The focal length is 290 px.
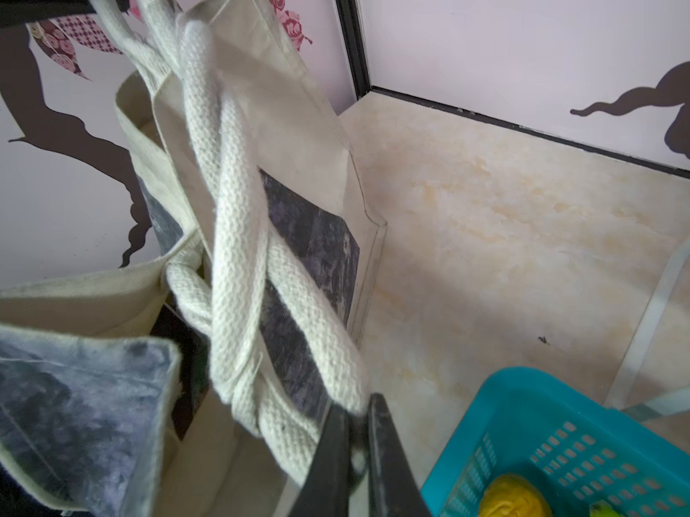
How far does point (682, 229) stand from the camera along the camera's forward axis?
0.315 m

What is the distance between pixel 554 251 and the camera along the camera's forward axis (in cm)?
34.3

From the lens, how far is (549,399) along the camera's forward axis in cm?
18.6

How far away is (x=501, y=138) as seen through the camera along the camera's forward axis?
47.2 centimetres

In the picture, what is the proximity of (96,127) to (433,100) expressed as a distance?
606 mm

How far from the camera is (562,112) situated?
0.441m

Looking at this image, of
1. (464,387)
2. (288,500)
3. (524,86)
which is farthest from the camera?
(524,86)

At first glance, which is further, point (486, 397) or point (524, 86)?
point (524, 86)

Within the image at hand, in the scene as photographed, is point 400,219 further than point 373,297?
Yes

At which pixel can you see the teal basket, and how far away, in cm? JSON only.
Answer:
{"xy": [538, 403], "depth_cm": 19.3}

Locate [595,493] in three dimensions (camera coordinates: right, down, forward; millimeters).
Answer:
(176, 154, 202)

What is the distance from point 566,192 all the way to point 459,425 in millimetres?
353

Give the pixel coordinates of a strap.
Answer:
(233,251)

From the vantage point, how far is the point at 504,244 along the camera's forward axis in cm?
36.7

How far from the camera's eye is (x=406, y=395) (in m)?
0.305

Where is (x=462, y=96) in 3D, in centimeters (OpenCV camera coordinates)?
(23.4, -30.2, 55.3)

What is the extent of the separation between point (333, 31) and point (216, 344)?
71.9 centimetres

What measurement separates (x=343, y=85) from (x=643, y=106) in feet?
1.852

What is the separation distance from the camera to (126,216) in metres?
0.540
